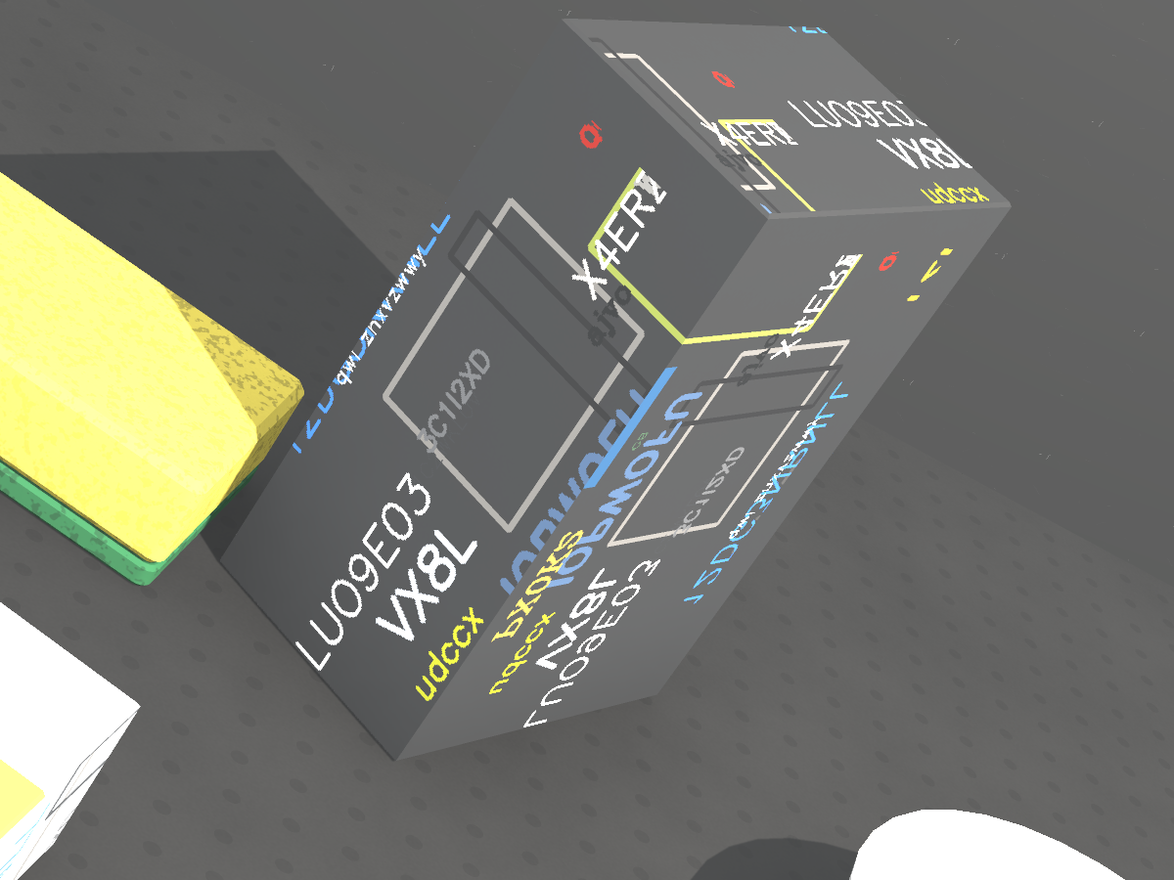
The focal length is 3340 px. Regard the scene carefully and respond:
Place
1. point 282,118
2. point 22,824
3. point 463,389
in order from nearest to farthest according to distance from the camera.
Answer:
1. point 22,824
2. point 463,389
3. point 282,118

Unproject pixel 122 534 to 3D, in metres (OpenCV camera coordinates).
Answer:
(-0.099, 0.020, 0.712)

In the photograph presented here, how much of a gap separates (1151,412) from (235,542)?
0.534 m

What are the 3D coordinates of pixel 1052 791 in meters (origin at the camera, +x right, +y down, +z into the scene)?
(0.121, 0.091, 0.867)

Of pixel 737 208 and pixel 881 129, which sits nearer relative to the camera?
pixel 737 208

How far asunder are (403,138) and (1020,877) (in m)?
0.472

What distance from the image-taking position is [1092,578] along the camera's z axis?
3.233 ft

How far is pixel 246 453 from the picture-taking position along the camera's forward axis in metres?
0.728

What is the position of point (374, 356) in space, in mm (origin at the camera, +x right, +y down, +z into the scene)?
(-45, -18, 710)

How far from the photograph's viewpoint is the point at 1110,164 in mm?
1144

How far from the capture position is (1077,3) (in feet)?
3.660

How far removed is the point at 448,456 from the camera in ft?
2.299

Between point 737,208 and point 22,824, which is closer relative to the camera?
point 22,824

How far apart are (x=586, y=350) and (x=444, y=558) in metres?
0.058

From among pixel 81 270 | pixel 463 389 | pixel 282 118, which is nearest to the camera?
pixel 463 389

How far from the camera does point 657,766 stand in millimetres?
773

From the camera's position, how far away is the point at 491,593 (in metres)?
0.697

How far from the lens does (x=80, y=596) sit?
0.703m

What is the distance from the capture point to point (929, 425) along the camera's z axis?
47.11 inches

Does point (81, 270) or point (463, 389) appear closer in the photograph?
point (463, 389)

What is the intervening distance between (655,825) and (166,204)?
22.0 cm

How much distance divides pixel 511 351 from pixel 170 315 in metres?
0.102
